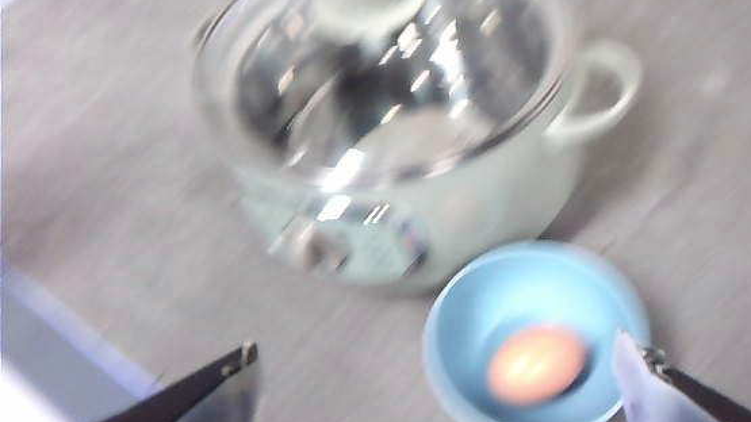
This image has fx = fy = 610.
Input: Is the gripper lined up with the lid at [334, 66] to within 5 centimetres?
Output: No.
Input: Sideways distance, fingertips to the blue bowl at [521, 284]? No need to be exact. Spell it out.
Output: Right: five centimetres.
Input: Could you estimate how far the egg at [539, 359] is from the fingertips of the gripper? No need to be exact. Spell it out.
Output: Twenty-three centimetres.
Input: Compute the distance along the gripper's forward axis from the finger tips to the blue bowl at [521, 284]. No need to be exact. Spell it out.
Output: Twenty-four centimetres.
Input: Along the line the hand is pointing, how far ahead of the fingertips does the lid at [334, 66] lie? No need to be exact. Spell it out.
Output: Thirty-five centimetres.
